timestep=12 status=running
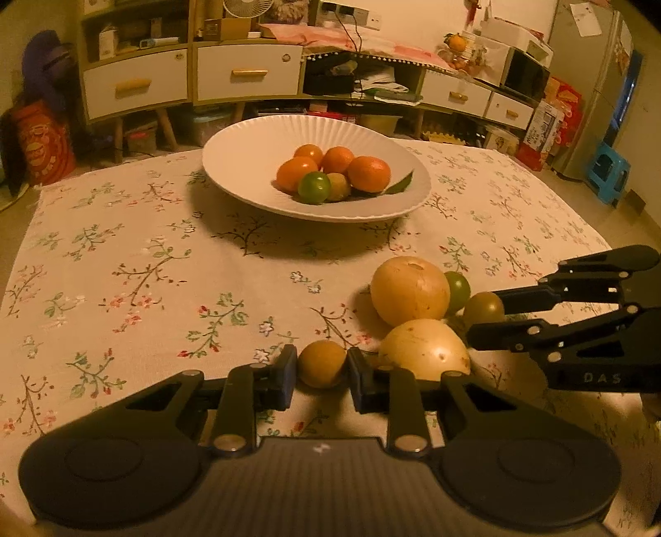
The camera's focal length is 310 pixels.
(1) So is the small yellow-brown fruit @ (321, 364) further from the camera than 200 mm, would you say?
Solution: No.
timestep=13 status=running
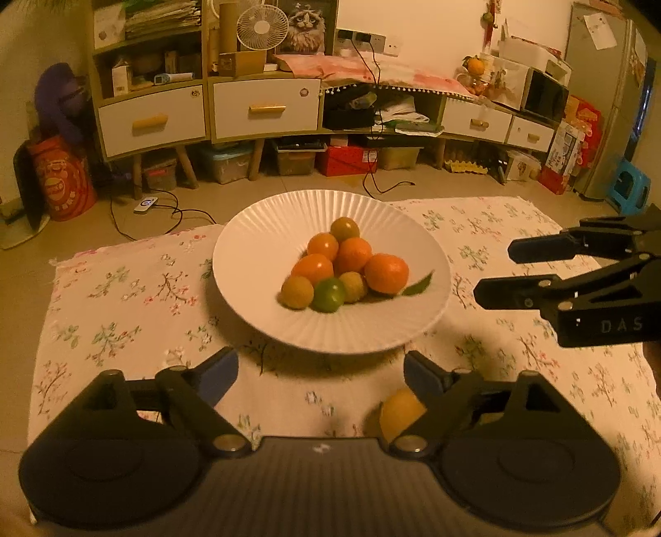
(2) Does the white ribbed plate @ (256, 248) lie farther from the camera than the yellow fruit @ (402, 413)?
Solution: Yes.
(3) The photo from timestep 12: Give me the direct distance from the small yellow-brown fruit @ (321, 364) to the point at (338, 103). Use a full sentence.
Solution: Between the small yellow-brown fruit @ (321, 364) and the point at (338, 103), the distance is 1210 mm.
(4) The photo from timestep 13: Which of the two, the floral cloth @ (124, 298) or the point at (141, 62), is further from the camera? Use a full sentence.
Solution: Of the floral cloth @ (124, 298) and the point at (141, 62), the one with the larger depth is the point at (141, 62).
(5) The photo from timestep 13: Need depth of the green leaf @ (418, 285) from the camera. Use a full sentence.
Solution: The green leaf @ (418, 285) lies at roughly 258 mm from the camera.
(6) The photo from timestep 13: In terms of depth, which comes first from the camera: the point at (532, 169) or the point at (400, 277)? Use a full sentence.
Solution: Comparing the point at (532, 169) with the point at (400, 277), the nearer to the camera is the point at (400, 277).
